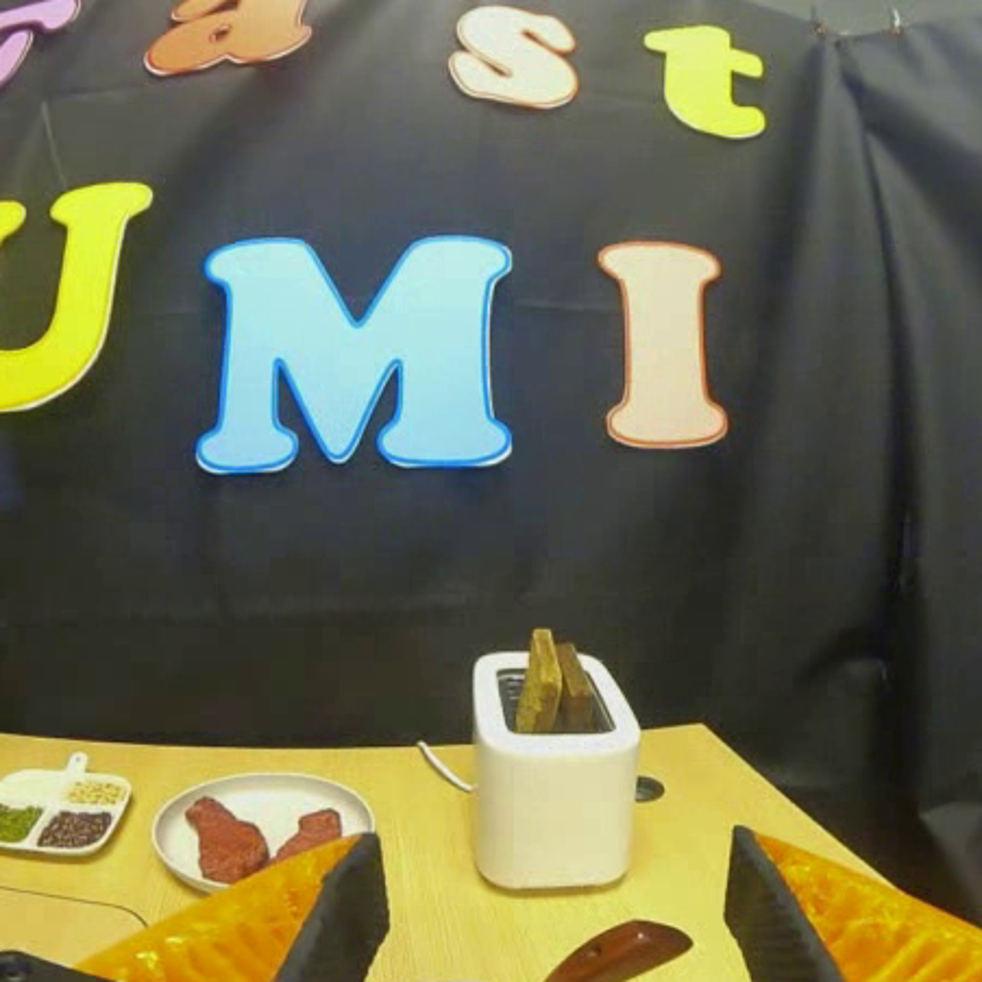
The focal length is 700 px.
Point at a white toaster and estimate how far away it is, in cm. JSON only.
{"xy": [554, 798], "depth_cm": 49.3}
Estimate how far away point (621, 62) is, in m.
0.790
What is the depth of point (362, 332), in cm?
75.4
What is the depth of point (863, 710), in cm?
95.3
